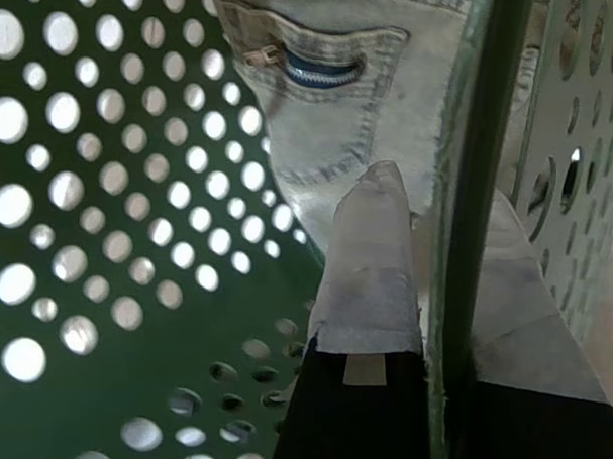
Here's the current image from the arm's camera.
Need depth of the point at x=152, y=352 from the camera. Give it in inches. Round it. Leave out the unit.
13
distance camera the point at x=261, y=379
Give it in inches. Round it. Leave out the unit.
14
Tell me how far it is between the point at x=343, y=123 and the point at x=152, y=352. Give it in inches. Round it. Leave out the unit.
6
